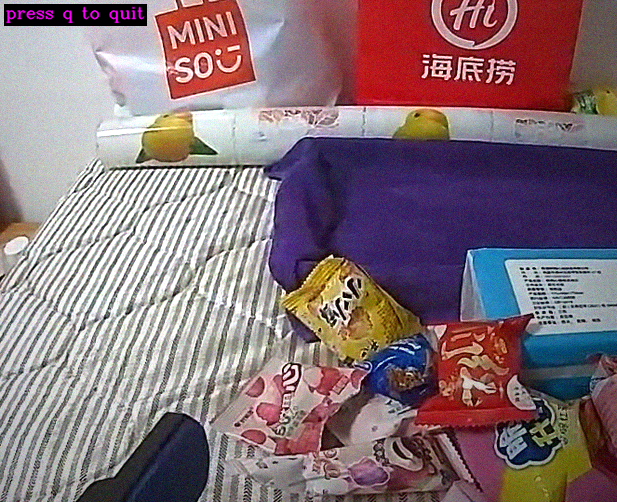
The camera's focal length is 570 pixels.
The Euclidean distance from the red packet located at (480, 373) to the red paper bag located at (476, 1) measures 399 mm.
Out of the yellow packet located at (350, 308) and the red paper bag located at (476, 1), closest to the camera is the yellow packet.
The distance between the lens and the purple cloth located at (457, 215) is 476 mm.
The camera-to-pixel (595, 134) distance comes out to 510 mm.
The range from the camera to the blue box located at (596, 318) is 283 mm.
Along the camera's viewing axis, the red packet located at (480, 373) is 246 mm out.
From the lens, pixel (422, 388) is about 275 mm away.
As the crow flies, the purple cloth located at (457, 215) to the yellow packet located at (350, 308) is 195 mm.
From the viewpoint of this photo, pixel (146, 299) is 412 mm away.
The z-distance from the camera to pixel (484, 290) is 310 mm.
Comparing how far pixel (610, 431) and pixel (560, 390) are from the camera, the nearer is pixel (610, 431).
